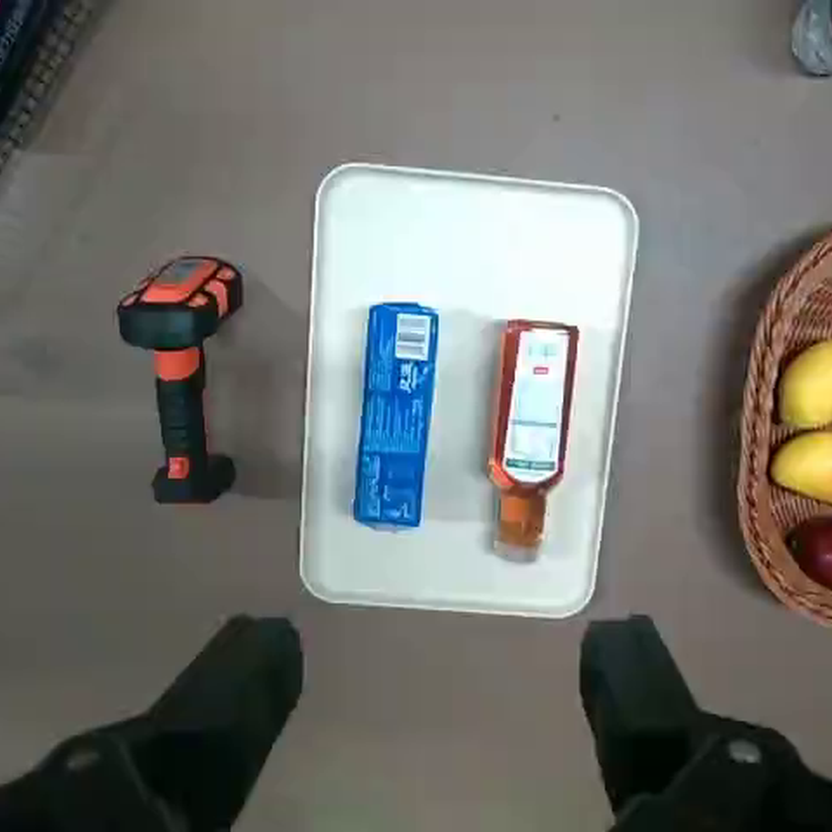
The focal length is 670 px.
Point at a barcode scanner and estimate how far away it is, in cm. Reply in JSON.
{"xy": [177, 307], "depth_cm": 47.6}
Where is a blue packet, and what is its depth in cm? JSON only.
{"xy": [401, 347], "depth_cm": 51.6}
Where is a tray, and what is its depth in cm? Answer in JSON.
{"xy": [489, 250], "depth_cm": 56.0}
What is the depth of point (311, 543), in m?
0.600
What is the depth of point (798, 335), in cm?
56.5
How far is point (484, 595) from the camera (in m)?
0.614
